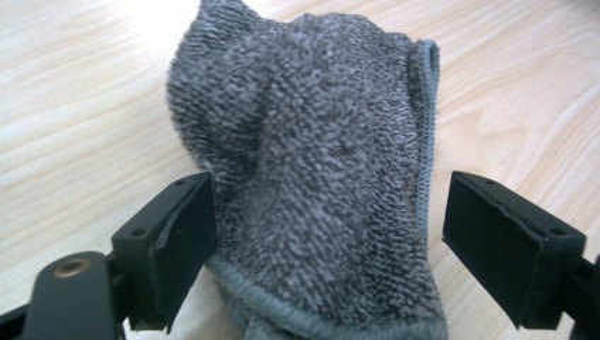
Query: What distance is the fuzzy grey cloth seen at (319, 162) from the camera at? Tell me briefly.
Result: Somewhere near 86 mm.
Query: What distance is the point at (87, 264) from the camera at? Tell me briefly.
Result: Somewhere near 58 mm.
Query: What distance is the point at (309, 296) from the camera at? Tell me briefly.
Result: Somewhere near 77 mm.
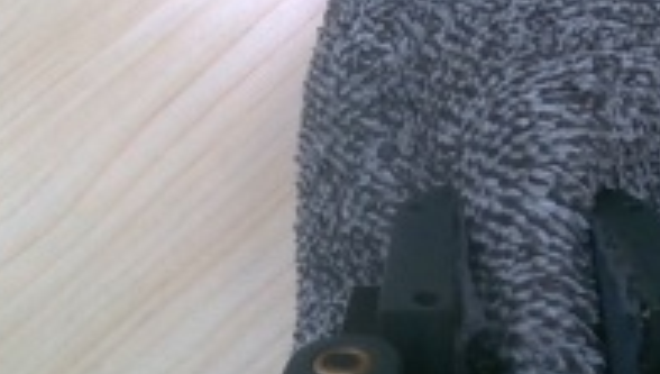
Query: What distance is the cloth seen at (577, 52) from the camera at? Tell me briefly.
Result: Somewhere near 103 mm.
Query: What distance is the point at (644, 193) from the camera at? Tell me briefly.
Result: Somewhere near 94 mm.
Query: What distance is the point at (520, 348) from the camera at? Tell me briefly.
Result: Somewhere near 84 mm.
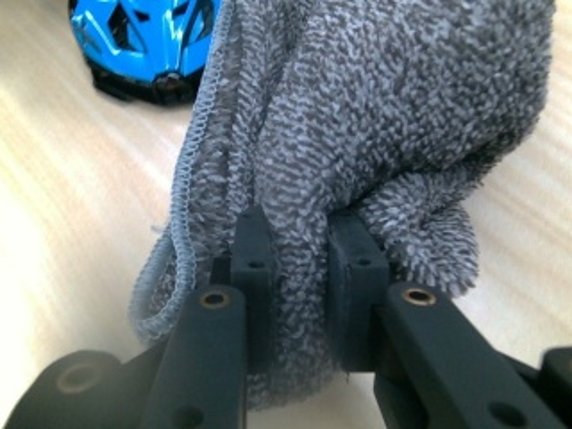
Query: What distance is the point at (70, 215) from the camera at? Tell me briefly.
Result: Somewhere near 133 mm.
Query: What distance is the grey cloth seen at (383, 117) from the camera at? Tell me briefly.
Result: Somewhere near 80 mm.
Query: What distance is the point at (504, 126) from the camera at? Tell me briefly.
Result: Somewhere near 83 mm.
